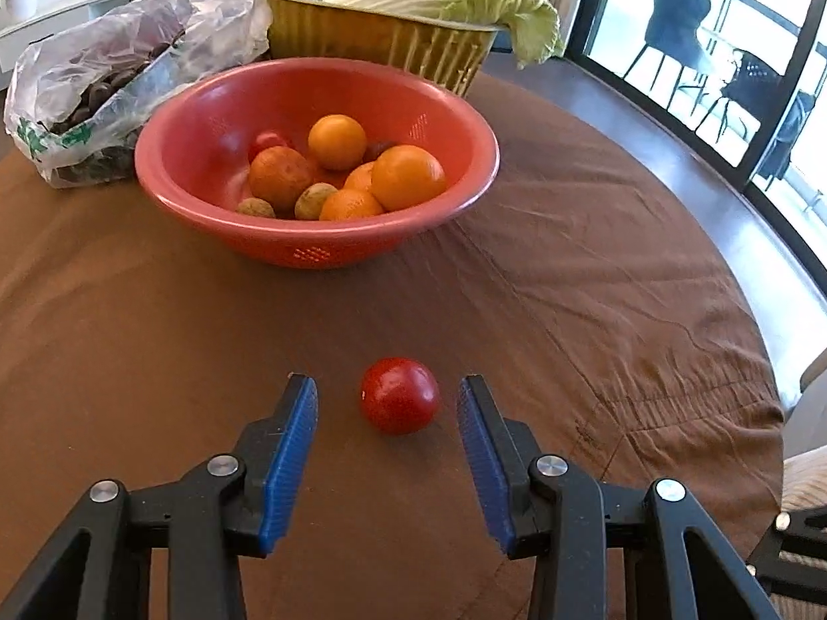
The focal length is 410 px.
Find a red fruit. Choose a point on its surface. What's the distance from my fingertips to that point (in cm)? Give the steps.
Where the fingertips would meet: at (385, 389), depth ~ 13.1 cm
Red fruit: at (399, 389), depth ~ 14.7 cm
Ahead = object depth - fingertip depth = 14.7 - 13.1 = 1.6 cm
Right of the fingertips ~ 0.5 cm
Down from the fingertips ~ 0.4 cm
Distance = sqrt(ahead**2 + right**2 + down**2) = sqrt(1.6**2 + 0.5**2 + 0.4**2) = 1.7 cm
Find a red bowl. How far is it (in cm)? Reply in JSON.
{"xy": [192, 167], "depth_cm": 21.0}
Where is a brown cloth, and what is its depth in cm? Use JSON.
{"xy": [82, 338], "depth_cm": 16.3}
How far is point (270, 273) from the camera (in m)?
0.206
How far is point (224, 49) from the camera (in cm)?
24.9
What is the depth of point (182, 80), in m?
0.234
